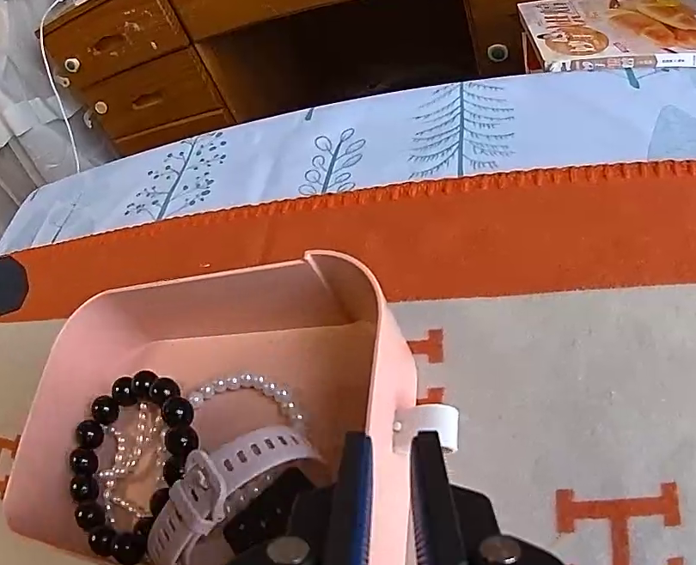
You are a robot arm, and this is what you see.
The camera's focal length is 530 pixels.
Taking 40 centimeters as the threshold, is point <452, 165> beyond it from the camera?
no
How far is point <467, 475> from point <403, 225>?
~13.4 centimeters
What's the camera depth reading for point <55, 294>?
~34.9 centimeters
Okay, how far behind point <106, 183> does point <601, 5> sit?
~11.5 centimeters
Distance of point <403, 225> from camera < 49 centimeters?
yes
Of point <287, 106> and point <467, 475>, which is a longer way from the camera?
point <287, 106>
Calculate the distance from point <106, 183> to point <452, 165>.
~30.5 centimeters
